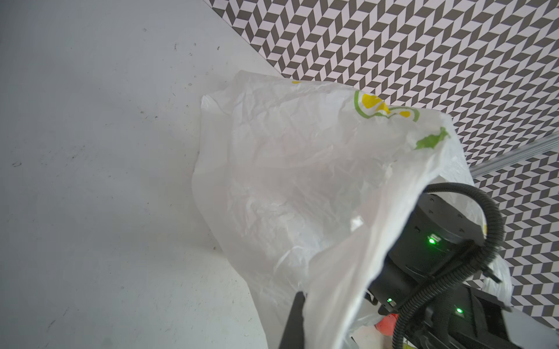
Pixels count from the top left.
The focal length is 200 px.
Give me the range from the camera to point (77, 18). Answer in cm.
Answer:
21.9
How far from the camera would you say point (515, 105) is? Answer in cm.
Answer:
56.0
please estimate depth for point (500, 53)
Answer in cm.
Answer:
46.3
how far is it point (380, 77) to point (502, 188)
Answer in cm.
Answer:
64.7
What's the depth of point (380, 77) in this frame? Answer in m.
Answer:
0.530
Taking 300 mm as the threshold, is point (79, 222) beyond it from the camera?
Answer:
No
